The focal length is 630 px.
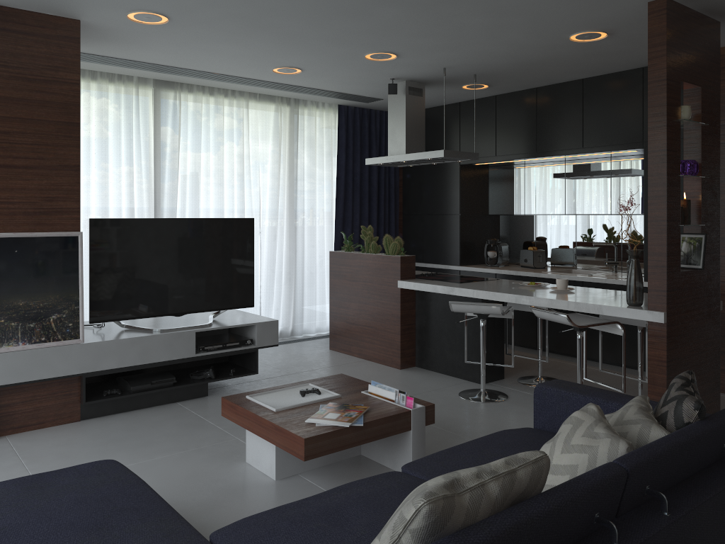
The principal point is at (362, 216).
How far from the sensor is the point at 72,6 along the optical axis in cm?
371

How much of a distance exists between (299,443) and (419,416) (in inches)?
27.1

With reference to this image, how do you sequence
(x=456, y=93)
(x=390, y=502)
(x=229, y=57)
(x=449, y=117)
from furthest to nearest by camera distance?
(x=449, y=117), (x=456, y=93), (x=229, y=57), (x=390, y=502)

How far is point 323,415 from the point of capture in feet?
9.79

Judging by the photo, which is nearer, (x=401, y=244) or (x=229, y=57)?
(x=229, y=57)

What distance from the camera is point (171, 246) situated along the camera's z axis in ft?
14.8

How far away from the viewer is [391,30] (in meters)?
4.19

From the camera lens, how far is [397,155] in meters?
5.68

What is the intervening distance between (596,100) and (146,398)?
4402mm

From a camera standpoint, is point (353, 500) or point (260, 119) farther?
point (260, 119)

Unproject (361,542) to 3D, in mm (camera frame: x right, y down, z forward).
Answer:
(-3, 981, 1883)

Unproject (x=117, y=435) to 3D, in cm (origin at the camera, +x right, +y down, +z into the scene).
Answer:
(-146, 130, 371)

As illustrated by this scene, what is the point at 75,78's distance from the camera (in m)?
3.96

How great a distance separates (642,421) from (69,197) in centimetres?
343

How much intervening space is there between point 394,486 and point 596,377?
330cm

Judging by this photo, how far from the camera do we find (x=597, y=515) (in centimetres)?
168

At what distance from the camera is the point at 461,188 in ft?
22.4

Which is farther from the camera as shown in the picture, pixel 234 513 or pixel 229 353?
pixel 229 353

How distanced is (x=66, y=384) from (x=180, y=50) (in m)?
2.48

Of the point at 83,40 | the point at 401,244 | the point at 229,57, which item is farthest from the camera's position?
the point at 401,244

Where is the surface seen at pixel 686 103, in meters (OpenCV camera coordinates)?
(2.02, -0.70, 3.91)

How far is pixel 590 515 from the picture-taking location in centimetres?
166

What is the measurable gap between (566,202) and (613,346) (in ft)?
5.13
